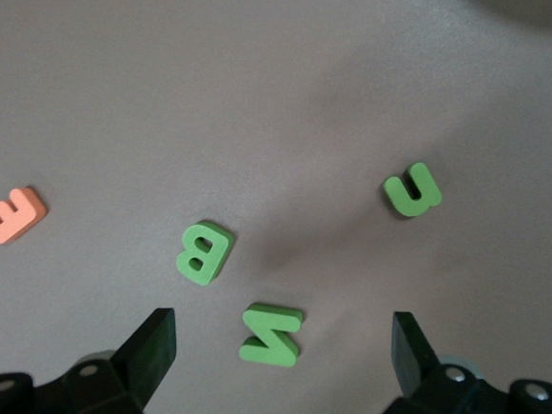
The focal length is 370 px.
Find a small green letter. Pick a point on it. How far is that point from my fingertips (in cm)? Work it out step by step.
Where the fingertips would meet: at (284, 329), depth ~ 16.4 cm
Small green letter: at (207, 243), depth ~ 20.5 cm
Ahead = object depth - fingertip depth = 20.5 - 16.4 = 4.1 cm
Right of the fingertips ~ -4.5 cm
Down from the fingertips ~ -3.3 cm
Straight-line distance = sqrt(ahead**2 + right**2 + down**2) = sqrt(4.1**2 + (-4.5)**2 + (-3.3)**2) = 6.9 cm
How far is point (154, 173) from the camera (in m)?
0.20
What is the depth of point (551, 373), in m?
0.20
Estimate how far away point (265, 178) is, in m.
0.20
